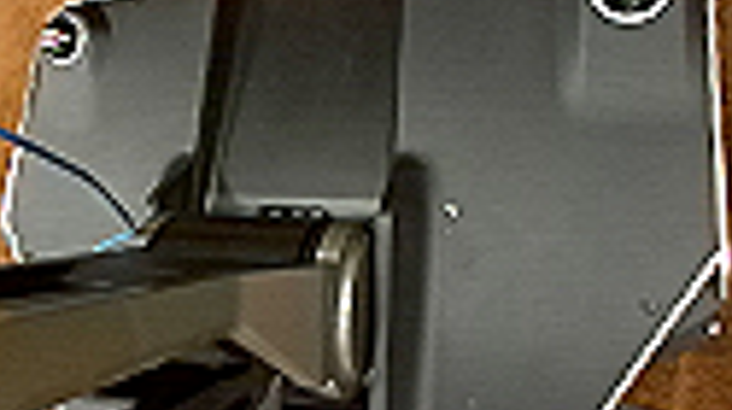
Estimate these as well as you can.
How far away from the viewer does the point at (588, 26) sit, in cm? 38.2
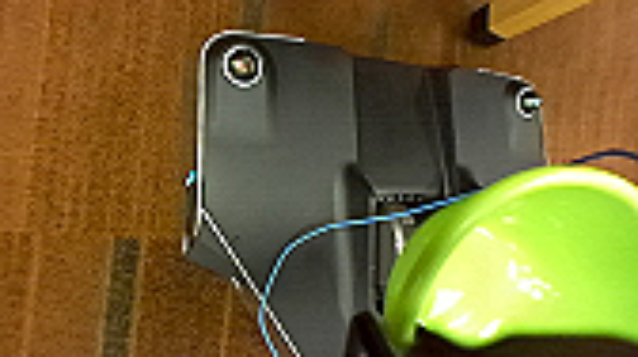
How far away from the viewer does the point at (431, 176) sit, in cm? 60.5
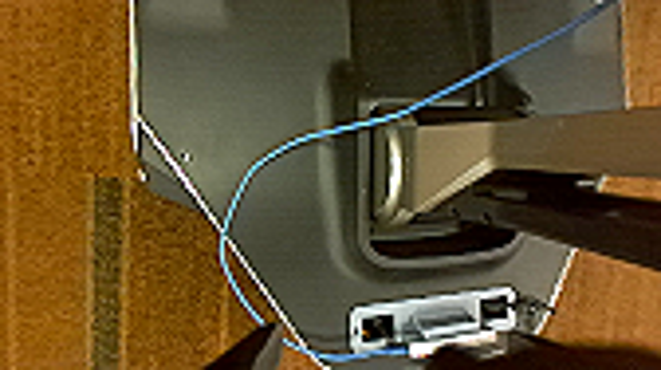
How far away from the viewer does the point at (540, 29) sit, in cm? 48.2
